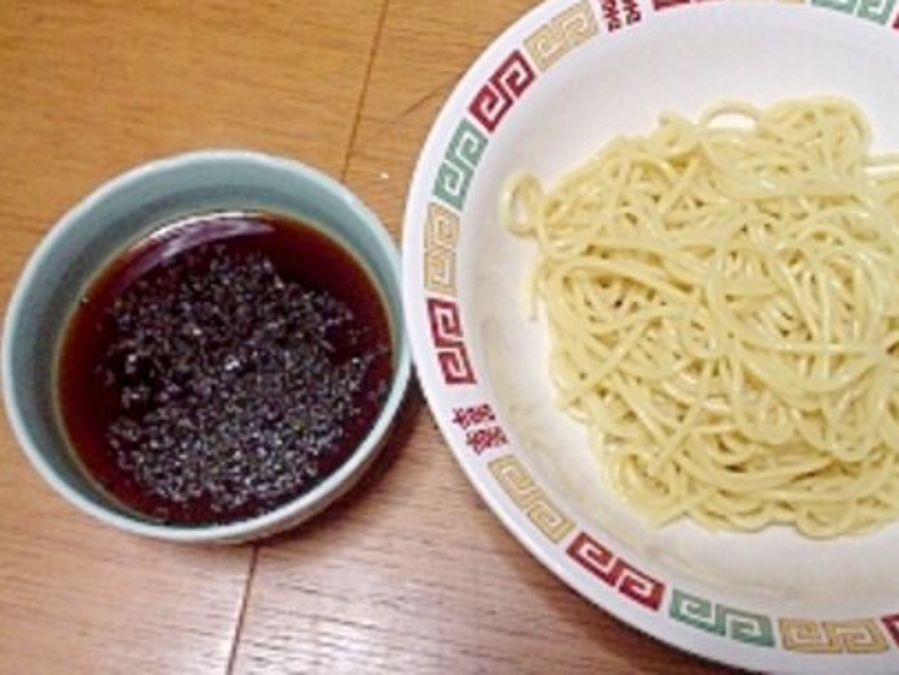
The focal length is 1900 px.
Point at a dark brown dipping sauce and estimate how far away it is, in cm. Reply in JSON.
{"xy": [223, 369], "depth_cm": 57.2}
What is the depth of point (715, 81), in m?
0.631
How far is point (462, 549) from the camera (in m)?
0.584
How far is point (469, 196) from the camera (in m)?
0.573
